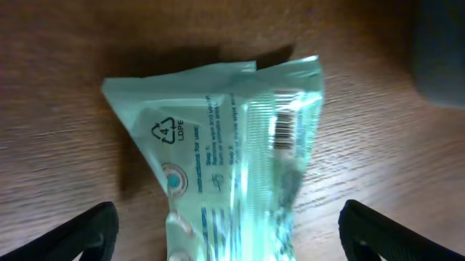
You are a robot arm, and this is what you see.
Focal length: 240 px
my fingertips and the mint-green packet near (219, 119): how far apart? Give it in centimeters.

4.1 cm.

